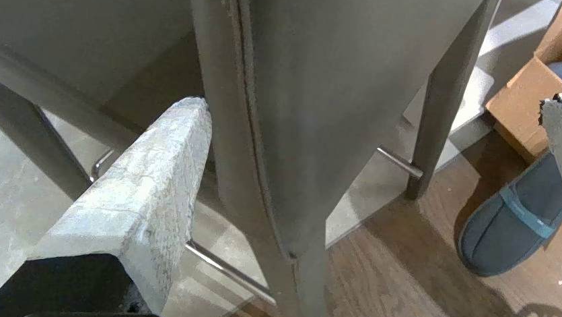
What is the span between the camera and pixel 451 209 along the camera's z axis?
2.742 ft

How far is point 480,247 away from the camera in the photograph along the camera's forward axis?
72.8 cm

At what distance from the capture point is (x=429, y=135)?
0.61m

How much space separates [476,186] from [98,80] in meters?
0.77

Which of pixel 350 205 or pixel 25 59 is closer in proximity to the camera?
pixel 25 59

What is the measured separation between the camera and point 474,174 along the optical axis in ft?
2.85

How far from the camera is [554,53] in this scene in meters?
0.73

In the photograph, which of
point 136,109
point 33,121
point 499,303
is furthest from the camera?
point 499,303

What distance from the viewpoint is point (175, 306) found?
0.77 m

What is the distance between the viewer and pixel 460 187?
858 mm

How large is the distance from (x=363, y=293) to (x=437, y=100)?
0.39m

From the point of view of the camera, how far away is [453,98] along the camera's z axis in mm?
538

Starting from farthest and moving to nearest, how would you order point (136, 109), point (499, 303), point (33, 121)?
point (499, 303), point (33, 121), point (136, 109)

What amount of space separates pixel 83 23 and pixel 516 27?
0.91m

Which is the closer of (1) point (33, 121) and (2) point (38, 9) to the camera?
(2) point (38, 9)

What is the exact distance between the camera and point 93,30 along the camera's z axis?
30.9 centimetres

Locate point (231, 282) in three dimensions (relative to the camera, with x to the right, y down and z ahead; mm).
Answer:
(-82, 214, 787)

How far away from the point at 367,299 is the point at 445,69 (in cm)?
43.9

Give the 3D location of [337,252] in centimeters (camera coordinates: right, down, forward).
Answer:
(10.6, 17.1, 80.2)

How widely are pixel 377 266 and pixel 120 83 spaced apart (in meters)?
0.62

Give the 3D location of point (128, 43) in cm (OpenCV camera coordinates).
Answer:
(-10.1, -7.7, 30.3)

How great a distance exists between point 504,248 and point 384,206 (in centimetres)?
23.4

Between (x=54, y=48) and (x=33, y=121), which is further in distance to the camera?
(x=33, y=121)
